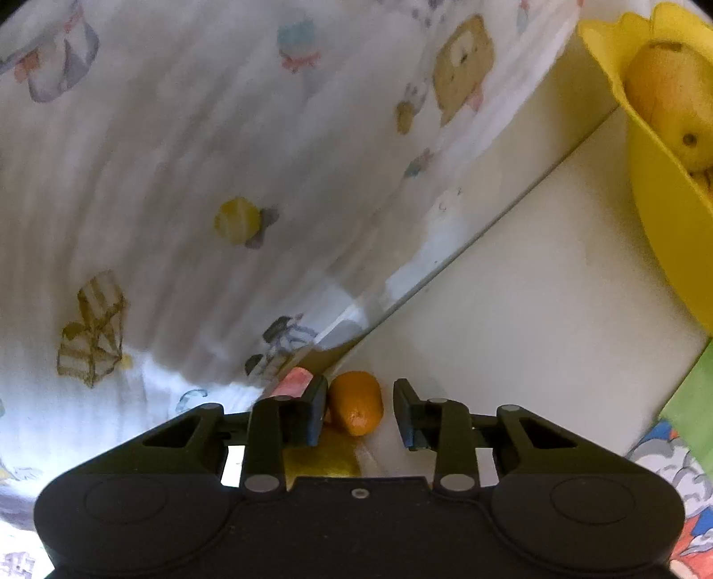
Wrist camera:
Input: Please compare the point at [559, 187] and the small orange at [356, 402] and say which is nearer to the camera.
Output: Pretty sure it's the small orange at [356, 402].
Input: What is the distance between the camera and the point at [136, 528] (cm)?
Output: Around 4 cm.
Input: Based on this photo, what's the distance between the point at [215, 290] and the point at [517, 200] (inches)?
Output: Estimated: 7 in.
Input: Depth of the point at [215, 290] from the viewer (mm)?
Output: It's 93 mm away.
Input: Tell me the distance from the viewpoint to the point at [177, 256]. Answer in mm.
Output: Approximately 80 mm.
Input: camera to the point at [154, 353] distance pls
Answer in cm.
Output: Around 9 cm.
